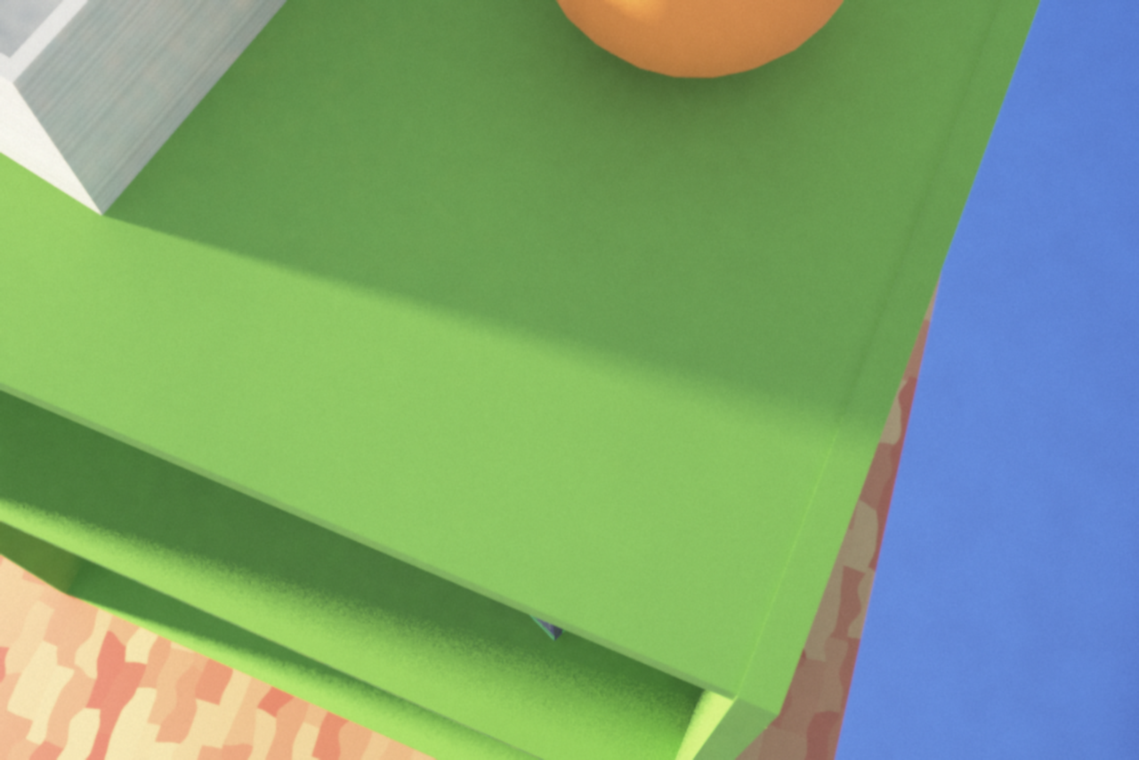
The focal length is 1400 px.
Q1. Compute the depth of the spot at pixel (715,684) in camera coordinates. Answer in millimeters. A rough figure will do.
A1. 229 mm.

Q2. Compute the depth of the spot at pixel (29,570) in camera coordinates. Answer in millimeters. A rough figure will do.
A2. 712 mm.

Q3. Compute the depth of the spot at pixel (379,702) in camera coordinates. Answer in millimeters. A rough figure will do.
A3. 740 mm.

